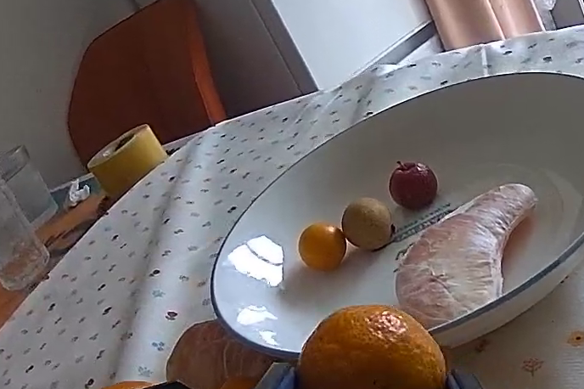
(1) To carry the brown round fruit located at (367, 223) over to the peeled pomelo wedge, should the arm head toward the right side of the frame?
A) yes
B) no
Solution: A)
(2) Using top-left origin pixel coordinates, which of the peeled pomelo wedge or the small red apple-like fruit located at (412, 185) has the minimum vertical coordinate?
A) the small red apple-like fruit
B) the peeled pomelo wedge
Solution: A)
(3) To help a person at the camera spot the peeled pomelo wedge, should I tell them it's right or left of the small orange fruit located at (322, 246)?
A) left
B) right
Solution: B)
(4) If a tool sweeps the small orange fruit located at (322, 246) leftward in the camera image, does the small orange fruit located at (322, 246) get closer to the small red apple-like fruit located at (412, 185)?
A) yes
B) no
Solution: B)
